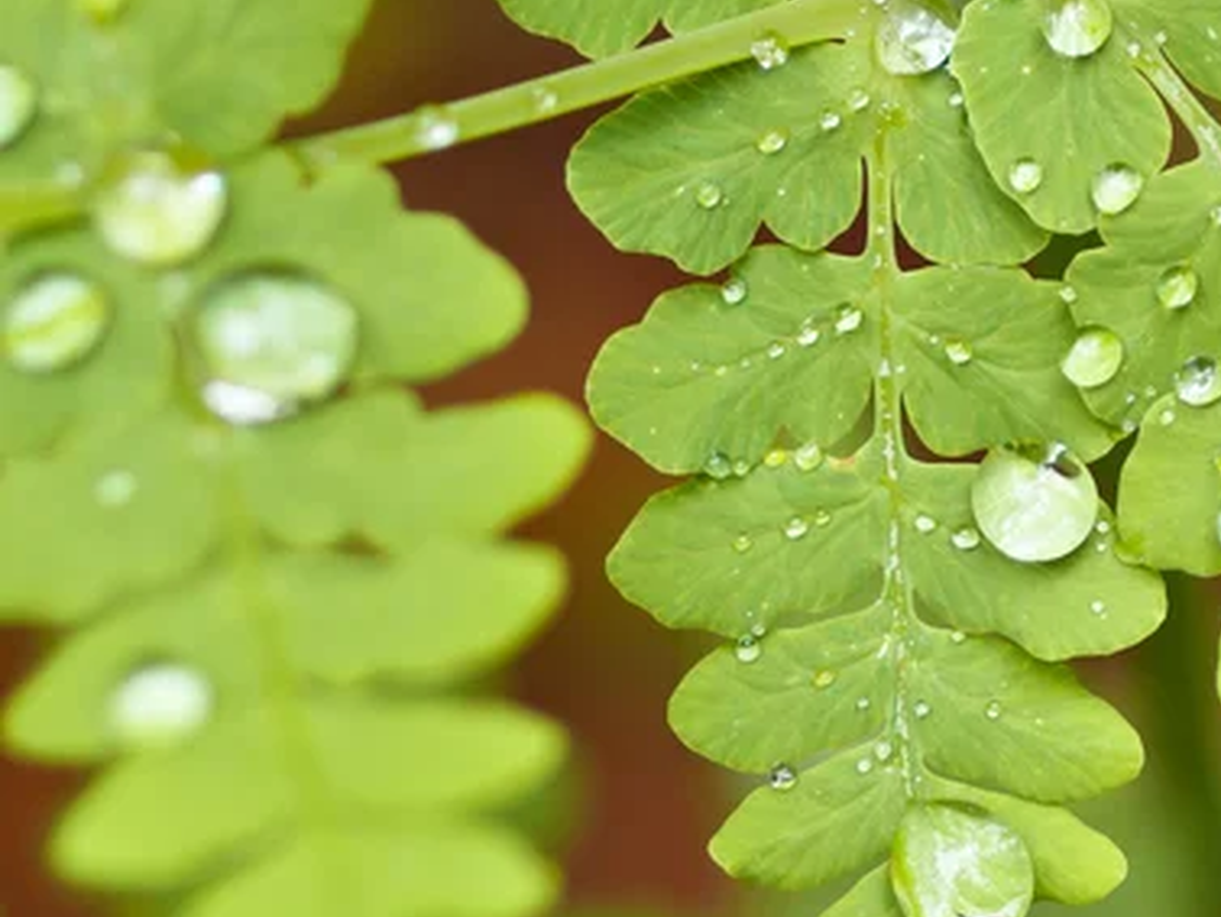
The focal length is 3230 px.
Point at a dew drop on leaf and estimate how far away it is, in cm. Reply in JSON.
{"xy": [960, 879], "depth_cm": 9.6}
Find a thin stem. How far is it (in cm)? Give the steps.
Pixel: (587, 85)
Endpoints: (302, 163), (853, 8)
Size in the image = √((853 - 302)² + (163 - 8)²) = 572 px
Physical size ≈ 1.8 cm
Depth = focal length · physical size / size in the image = 3230 · 1.8 / 572 = 10.2 cm
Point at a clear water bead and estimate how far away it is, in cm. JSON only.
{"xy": [273, 345], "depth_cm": 8.8}
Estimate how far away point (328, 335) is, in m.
0.089
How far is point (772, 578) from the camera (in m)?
0.099
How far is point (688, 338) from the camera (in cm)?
9.9
